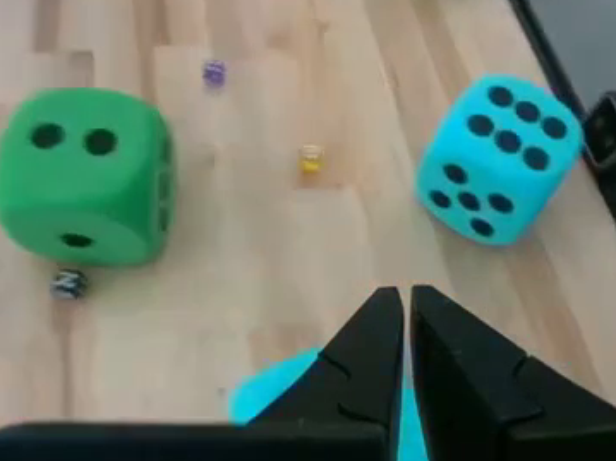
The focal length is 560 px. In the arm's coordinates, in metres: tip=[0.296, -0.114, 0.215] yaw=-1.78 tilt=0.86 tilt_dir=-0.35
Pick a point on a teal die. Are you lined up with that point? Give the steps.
Teal die: at (501, 153)
Going straight down, the gripper lands at: (312, 439)
Error right in the image ~ 0.099 m
Error up in the image ~ 0.149 m
Image right, in the arm's axes = (cos(yaw), sin(yaw)) = (cos(-1.78), sin(-1.78)) = (-0.208, -0.978)
Image up, in the arm's axes = (-sin(yaw), cos(yaw)) = (0.978, -0.208)
Move = error right * image right + error up * image up = 0.099 * (-0.208, -0.978) + 0.149 * (0.978, -0.208) = (0.125, -0.128) m
New position = tip + move = (0.296, -0.114) + (0.125, -0.128) = (0.421, -0.242) m
Distance to move = sqrt(0.125**2 + (-0.128)**2) = 0.179 m
Lined up (within 0.02 m)? 0.179 >= 0.02, so no
